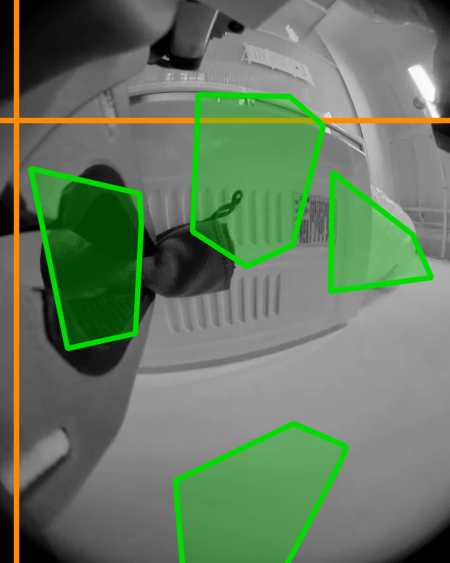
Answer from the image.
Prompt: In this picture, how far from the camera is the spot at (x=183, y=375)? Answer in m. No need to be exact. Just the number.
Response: 0.16

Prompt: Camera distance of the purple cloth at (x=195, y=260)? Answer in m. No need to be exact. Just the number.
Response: 0.11

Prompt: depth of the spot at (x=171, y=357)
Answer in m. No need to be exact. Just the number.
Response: 0.16

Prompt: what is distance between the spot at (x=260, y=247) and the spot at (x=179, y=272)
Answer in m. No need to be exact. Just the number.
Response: 0.08

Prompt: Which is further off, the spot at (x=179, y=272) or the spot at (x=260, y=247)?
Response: spot at (x=260, y=247)

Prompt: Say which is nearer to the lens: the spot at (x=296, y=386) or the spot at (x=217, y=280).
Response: spot at (x=217, y=280)

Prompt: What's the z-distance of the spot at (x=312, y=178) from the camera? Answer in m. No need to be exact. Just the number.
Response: 0.13

